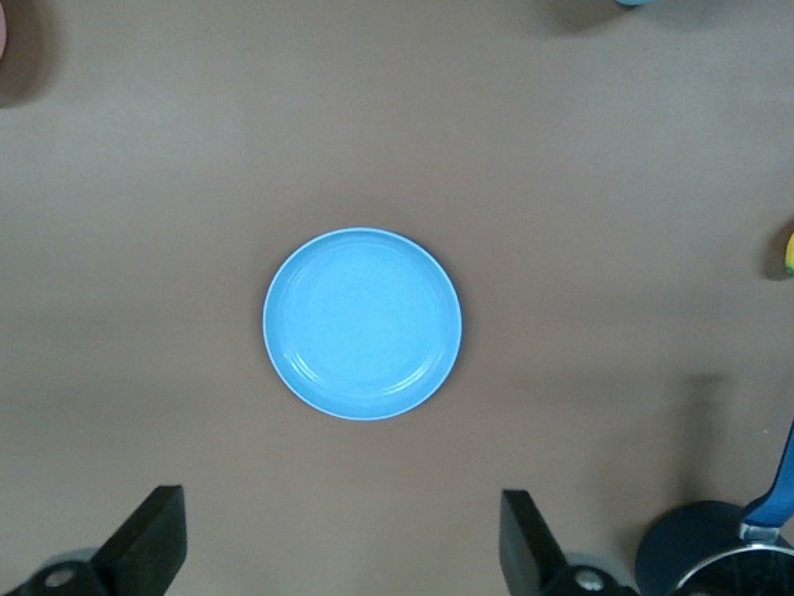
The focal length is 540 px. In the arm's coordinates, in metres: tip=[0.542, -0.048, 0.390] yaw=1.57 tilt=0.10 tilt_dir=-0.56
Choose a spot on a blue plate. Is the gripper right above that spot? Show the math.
Blue plate: at (362, 319)
Spot straight below the gripper: (388, 289)
Offset right in the image ≈ -0.027 m
Offset up in the image ≈ -0.031 m
Image right, in the arm's axes = (cos(yaw), sin(yaw)) = (cos(1.57), sin(1.57)) = (0.001, 1.000)
Image up, in the arm's axes = (-sin(yaw), cos(yaw)) = (-1.000, 0.001)
Move = offset right × image right + offset up × image up = -0.027 × (0.001, 1.000) + (-0.031) × (-1.000, 0.001) = (0.031, -0.027) m
New position = tip + move = (0.542, -0.048) + (0.031, -0.027) = (0.573, -0.075) m
Length of the move = √(0.031² + (-0.027)²) = 0.041 m
Lined up (within 0.02 m)? 0.041 ≥ 0.02, so no
